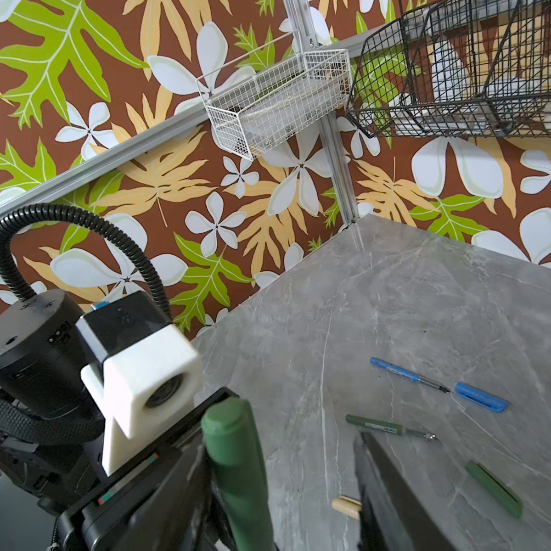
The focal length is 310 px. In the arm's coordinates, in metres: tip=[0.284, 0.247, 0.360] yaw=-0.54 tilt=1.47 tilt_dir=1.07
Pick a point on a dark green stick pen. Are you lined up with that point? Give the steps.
Dark green stick pen: at (379, 425)
Going straight down, the gripper lands at: (280, 451)
Offset right in the image ≈ 0.023 m
Offset up in the image ≈ 0.206 m
Image right, in the arm's axes = (cos(yaw), sin(yaw)) = (cos(-0.54), sin(-0.54)) = (0.858, -0.514)
Image up, in the arm's axes = (-sin(yaw), cos(yaw)) = (0.514, 0.858)
Move = offset right * image right + offset up * image up = 0.023 * (0.858, -0.514) + 0.206 * (0.514, 0.858) = (0.126, 0.165) m
Goal = tip + move = (0.284, 0.247) + (0.126, 0.165) = (0.410, 0.412) m
Distance to move = sqrt(0.126^2 + 0.165^2) = 0.208 m
Lined up (within 0.02 m)? 0.208 >= 0.02, so no
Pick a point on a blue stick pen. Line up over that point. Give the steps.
Blue stick pen: at (407, 374)
Going straight down, the gripper lands at: (280, 451)
Offset right in the image ≈ 0.084 m
Offset up in the image ≈ 0.271 m
Image right, in the arm's axes = (cos(yaw), sin(yaw)) = (cos(-0.54), sin(-0.54)) = (0.858, -0.514)
Image up, in the arm's axes = (-sin(yaw), cos(yaw)) = (0.514, 0.858)
Move = offset right * image right + offset up * image up = 0.084 * (0.858, -0.514) + 0.271 * (0.514, 0.858) = (0.211, 0.189) m
Goal = tip + move = (0.284, 0.247) + (0.211, 0.189) = (0.495, 0.436) m
Distance to move = sqrt(0.211^2 + 0.189^2) = 0.283 m
Lined up before moving (within 0.02 m)? 0.283 >= 0.02, so no
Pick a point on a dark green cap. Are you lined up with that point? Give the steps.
Dark green cap: at (492, 489)
Going straight down, the gripper lands at: (280, 451)
Offset right in the image ≈ 0.123 m
Offset up in the image ≈ 0.114 m (measured parallel to the ground, though from here the point appears below the landing spot)
Image right, in the arm's axes = (cos(yaw), sin(yaw)) = (cos(-0.54), sin(-0.54)) = (0.858, -0.514)
Image up, in the arm's axes = (-sin(yaw), cos(yaw)) = (0.514, 0.858)
Move = offset right * image right + offset up * image up = 0.123 * (0.858, -0.514) + 0.114 * (0.514, 0.858) = (0.164, 0.035) m
Goal = tip + move = (0.284, 0.247) + (0.164, 0.035) = (0.448, 0.282) m
Distance to move = sqrt(0.164^2 + 0.035^2) = 0.168 m
Lined up (within 0.02 m)? 0.168 >= 0.02, so no
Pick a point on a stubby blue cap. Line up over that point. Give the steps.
Stubby blue cap: at (481, 397)
Going straight down, the gripper lands at: (280, 451)
Offset right in the image ≈ 0.161 m
Offset up in the image ≈ 0.211 m
Image right, in the arm's axes = (cos(yaw), sin(yaw)) = (cos(-0.54), sin(-0.54)) = (0.858, -0.514)
Image up, in the arm's axes = (-sin(yaw), cos(yaw)) = (0.514, 0.858)
Move = offset right * image right + offset up * image up = 0.161 * (0.858, -0.514) + 0.211 * (0.514, 0.858) = (0.247, 0.098) m
Goal = tip + move = (0.284, 0.247) + (0.247, 0.098) = (0.531, 0.345) m
Distance to move = sqrt(0.247^2 + 0.098^2) = 0.266 m
Lined up before moving (within 0.02 m)? 0.266 >= 0.02, so no
